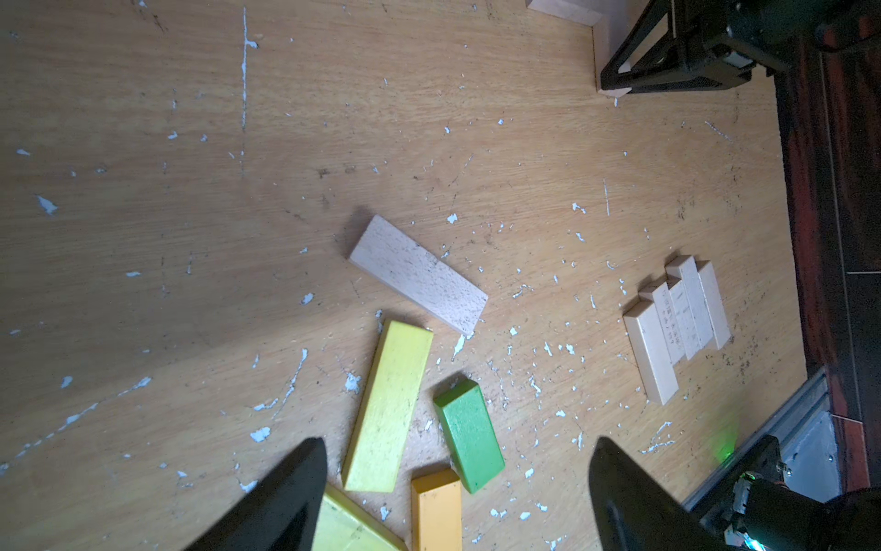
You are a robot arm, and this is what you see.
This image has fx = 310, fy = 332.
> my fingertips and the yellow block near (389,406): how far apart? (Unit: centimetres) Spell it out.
nine centimetres
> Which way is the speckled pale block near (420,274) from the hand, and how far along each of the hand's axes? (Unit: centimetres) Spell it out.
left: two centimetres / up: zero centimetres / forward: eleven centimetres
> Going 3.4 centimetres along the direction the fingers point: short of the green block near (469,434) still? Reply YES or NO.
YES
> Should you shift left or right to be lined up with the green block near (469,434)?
right
